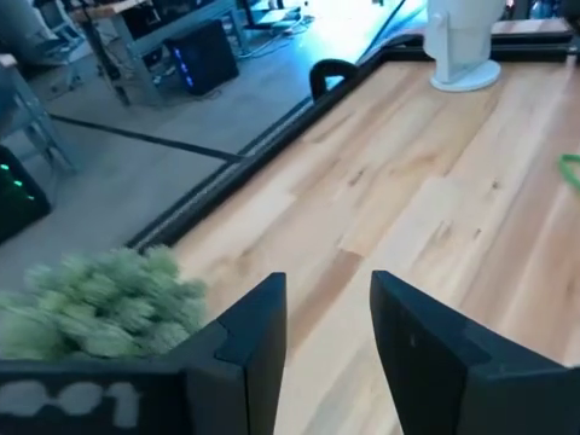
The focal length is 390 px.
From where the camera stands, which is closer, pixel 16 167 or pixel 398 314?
pixel 398 314

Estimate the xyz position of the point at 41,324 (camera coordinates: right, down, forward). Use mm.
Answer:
(-151, 65, 237)

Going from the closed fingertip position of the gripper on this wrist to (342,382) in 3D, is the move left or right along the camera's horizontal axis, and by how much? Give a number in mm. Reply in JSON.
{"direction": "right", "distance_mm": 29}

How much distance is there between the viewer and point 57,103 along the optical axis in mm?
4437

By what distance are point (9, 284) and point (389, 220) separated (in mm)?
2268

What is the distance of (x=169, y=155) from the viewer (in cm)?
272.2

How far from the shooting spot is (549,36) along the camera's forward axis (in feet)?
2.051

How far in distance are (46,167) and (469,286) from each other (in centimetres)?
330.6

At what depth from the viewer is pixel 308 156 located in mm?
571

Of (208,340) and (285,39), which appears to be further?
(285,39)

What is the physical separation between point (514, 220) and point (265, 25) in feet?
14.752

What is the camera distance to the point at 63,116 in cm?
402.8

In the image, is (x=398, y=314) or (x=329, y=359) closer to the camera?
(x=398, y=314)

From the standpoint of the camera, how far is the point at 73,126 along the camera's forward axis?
3.724 m

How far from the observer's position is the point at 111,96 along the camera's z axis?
4.118m

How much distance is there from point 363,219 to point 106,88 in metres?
4.707

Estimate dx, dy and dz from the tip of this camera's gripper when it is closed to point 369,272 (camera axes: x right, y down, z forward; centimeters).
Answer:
(6.5, 3.3, 26.7)

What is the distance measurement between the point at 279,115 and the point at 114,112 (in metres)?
1.863

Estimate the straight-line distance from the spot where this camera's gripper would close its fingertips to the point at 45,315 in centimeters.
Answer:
21.3

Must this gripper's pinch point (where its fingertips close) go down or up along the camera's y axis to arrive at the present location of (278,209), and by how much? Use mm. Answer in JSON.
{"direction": "up", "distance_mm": 30}

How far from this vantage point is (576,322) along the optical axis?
0.286 metres

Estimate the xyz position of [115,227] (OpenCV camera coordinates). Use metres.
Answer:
(-0.970, 0.057, 2.185)

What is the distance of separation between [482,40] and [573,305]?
1.386ft

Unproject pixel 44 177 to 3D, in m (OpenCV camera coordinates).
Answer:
(-1.780, -0.293, 2.844)

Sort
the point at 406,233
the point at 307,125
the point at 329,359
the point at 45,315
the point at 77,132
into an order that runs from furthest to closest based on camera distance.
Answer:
the point at 77,132 > the point at 307,125 > the point at 406,233 > the point at 329,359 > the point at 45,315

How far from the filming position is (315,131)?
62.3cm

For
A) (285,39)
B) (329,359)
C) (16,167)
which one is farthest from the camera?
(285,39)
